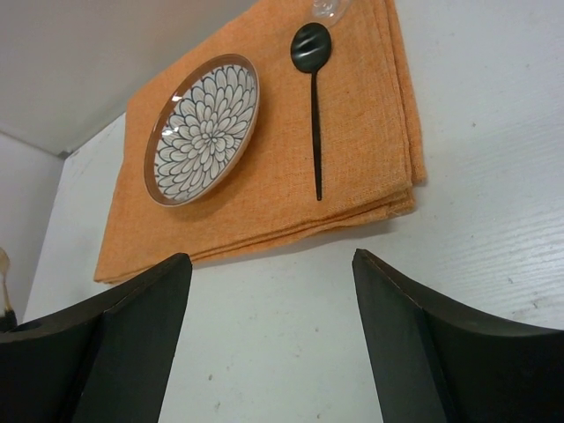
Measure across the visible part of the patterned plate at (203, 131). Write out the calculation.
Real span ≈ 19.9 cm
Edges: (166, 204), (240, 56)
Span in the image = √((240 - 166)² + (204 - 56)²) = 165 px
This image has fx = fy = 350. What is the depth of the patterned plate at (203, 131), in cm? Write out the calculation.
Distance = focal length · real span / span in the image = 350 · 19.9 / 165 = 42.2 cm
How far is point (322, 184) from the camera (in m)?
0.315
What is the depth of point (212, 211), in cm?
40.1
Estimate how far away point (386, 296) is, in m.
0.102
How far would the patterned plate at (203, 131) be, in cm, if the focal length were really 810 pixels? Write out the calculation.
Distance = focal length · real span / span in the image = 810 · 19.9 / 165 = 97.7 cm
